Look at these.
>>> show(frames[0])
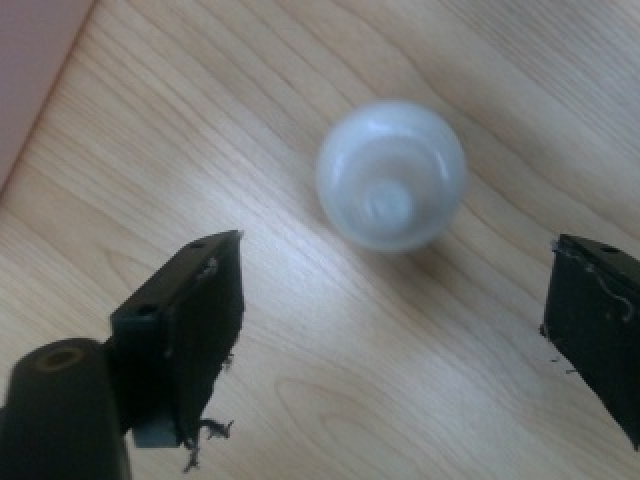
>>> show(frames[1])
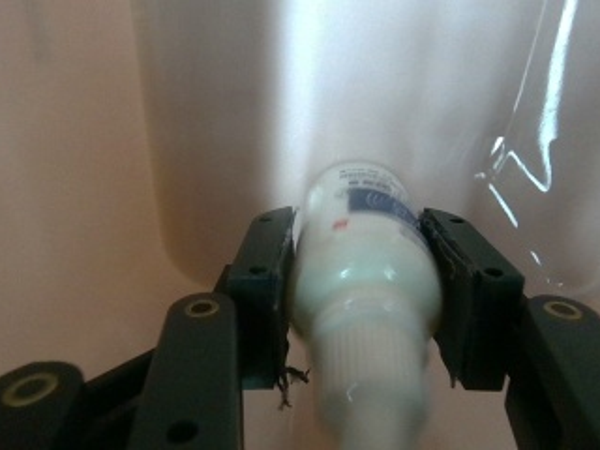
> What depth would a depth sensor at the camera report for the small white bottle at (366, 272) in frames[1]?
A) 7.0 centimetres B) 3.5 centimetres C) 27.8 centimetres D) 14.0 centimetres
A
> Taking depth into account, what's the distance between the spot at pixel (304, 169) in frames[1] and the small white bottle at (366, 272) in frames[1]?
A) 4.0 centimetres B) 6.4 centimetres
A
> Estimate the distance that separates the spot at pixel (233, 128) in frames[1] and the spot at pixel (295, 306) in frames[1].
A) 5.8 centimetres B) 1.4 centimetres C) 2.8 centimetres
A
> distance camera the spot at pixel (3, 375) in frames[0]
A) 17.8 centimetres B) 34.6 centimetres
A
